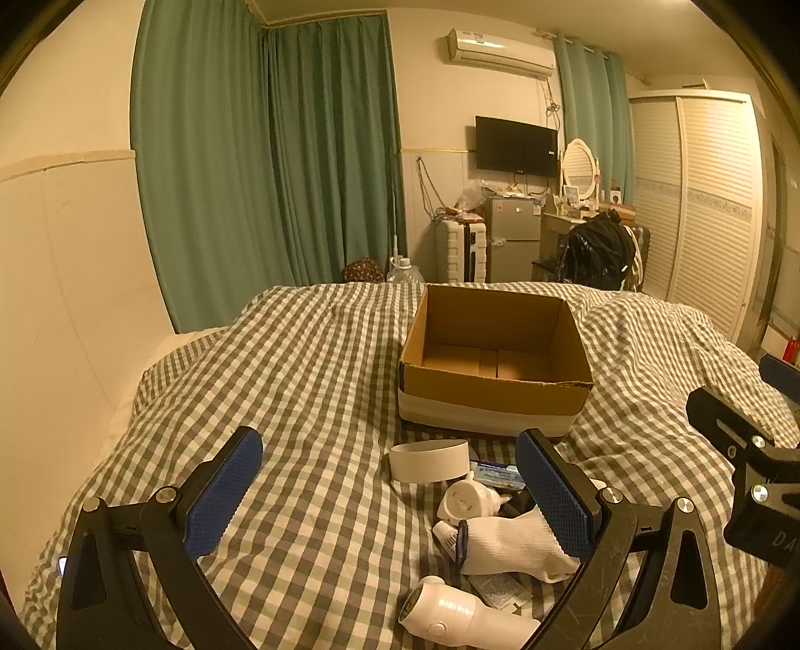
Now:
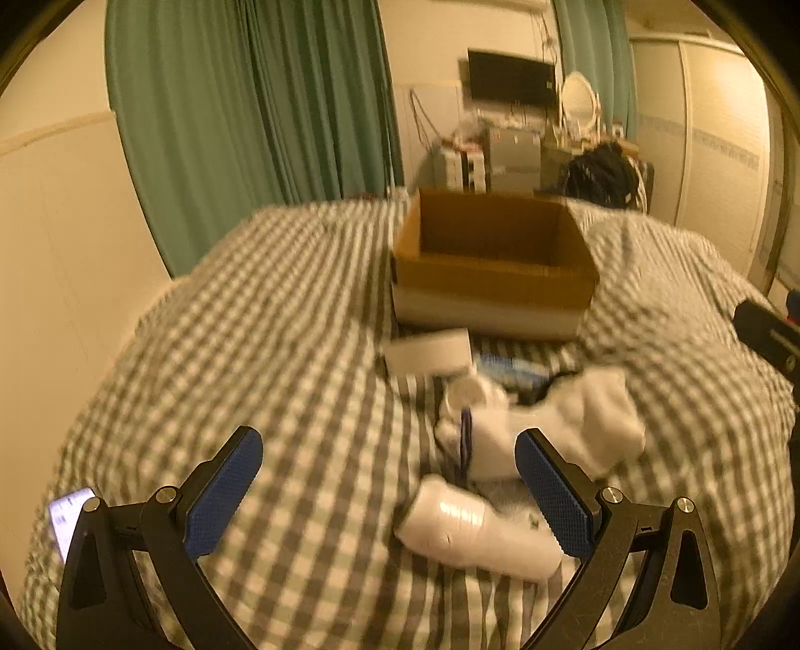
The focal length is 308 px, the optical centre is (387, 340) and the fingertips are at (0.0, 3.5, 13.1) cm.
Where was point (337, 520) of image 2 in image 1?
[350, 611]
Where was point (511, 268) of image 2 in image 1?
[510, 377]
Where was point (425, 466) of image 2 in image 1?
[424, 561]
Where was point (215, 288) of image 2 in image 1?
[227, 375]
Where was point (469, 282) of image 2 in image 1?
[471, 391]
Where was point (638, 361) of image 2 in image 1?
[623, 462]
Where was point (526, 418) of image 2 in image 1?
[515, 527]
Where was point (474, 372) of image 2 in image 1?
[471, 477]
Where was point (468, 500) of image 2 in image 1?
[463, 597]
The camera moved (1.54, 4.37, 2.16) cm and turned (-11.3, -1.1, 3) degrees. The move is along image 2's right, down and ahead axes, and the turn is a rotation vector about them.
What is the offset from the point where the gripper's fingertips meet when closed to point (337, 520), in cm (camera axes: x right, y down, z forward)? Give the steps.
Match in image 1: (350, 611)
Lens distortion: large, but it mostly cancels out here
Without the rotation = (350, 611) rotated by (11.3, 1.1, -3) degrees = (371, 519)
Disparity in x = 371 − 337 = 34 px
Pixels from centre = 371 − 387 = -16 px
Depth = (focal length × move right − pixels from centre × move ahead) / disparity = (308 × 1.54 − (-16) × 2.16) / 34 = (474.32 − (-34.56)) / 34 = 508.88 / 34 = 15.0 cm
Right of the camera ≈ -2.8 cm
Down from the camera ≈ 10.1 cm
From the fingertips = (right, down, depth) − fingertips = (-2.8, 10.1, 15.0) − (0.0, 3.5, 13.1) = (-2.8, 6.6, 1.9) cm
Is that point where the fingertips would close? no
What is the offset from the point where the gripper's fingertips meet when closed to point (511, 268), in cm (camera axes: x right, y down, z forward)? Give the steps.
Match in image 1: (510, 377)
Lens distortion: too large to triangulate
Depth by eye ≈ 26.7 cm
Right of the camera ≈ 11.6 cm
Down from the camera ≈ -6.7 cm
From the fingertips = (right, down, depth) − fingertips = (11.6, -6.7, 26.7) − (0.0, 3.5, 13.1) = (11.6, -10.2, 13.6) cm
Is that point where the fingertips would close? no
